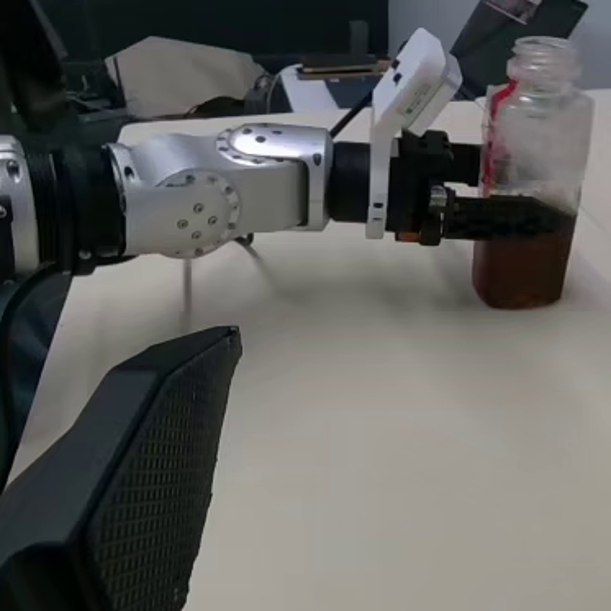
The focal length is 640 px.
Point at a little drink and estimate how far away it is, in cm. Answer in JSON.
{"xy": [521, 256], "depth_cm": 39.3}
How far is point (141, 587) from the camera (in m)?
0.065
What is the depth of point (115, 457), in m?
0.063
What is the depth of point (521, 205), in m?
0.372
